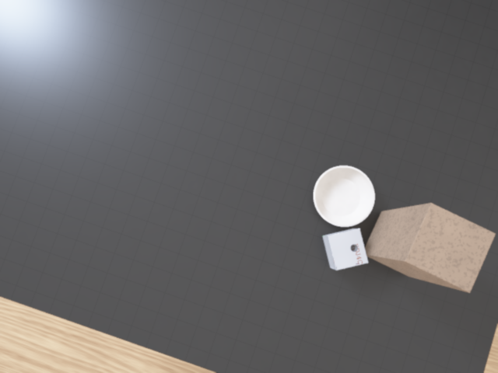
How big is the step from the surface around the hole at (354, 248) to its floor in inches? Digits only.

0.8

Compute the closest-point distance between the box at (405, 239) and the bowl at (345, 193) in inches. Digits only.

1.0

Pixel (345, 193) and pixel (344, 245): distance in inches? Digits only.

4.6

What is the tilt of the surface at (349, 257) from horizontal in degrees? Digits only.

0

